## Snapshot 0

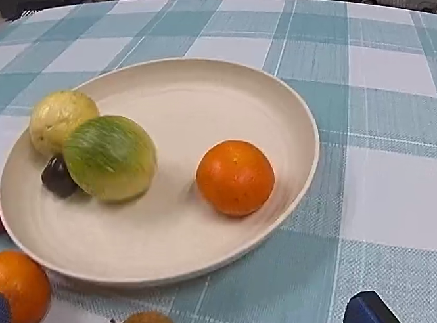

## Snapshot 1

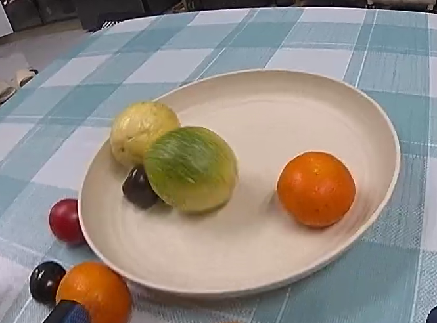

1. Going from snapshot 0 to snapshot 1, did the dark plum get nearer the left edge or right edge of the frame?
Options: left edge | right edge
right edge
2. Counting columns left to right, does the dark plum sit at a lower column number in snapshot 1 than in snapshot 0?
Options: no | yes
no
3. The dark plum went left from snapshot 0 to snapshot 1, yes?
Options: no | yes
no
